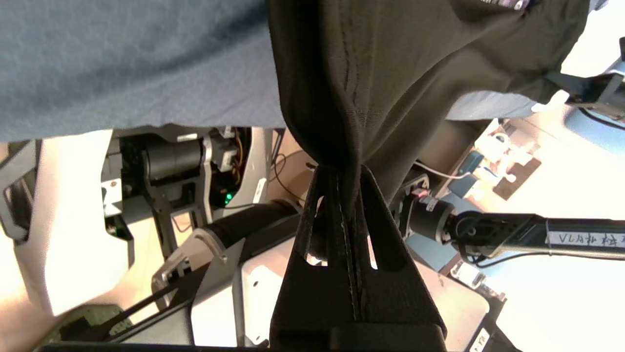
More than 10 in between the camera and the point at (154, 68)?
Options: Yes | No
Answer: No
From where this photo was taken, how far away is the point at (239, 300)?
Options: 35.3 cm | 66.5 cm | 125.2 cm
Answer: 35.3 cm
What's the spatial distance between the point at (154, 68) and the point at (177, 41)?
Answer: 1.5 cm
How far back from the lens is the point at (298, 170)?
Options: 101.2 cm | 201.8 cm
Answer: 101.2 cm
